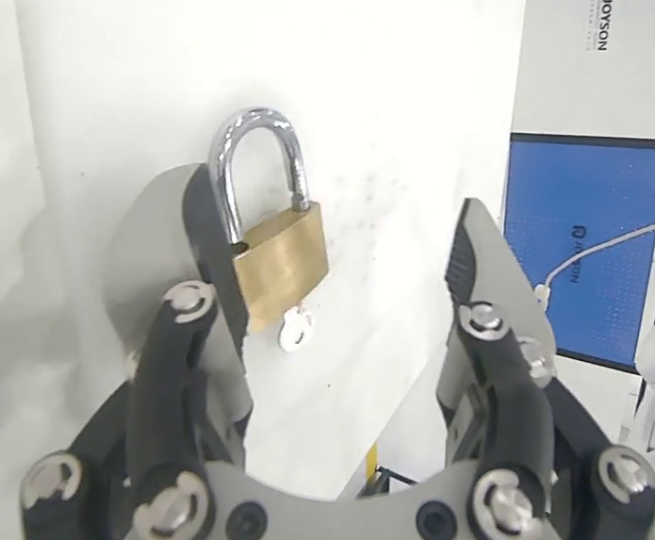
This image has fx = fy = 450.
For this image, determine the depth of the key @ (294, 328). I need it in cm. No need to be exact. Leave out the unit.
20

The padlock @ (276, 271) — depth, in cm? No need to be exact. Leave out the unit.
16

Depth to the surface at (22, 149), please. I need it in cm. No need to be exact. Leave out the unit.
10

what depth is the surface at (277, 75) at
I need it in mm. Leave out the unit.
156

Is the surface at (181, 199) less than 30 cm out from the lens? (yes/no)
yes

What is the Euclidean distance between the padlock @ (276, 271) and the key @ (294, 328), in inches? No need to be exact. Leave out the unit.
2

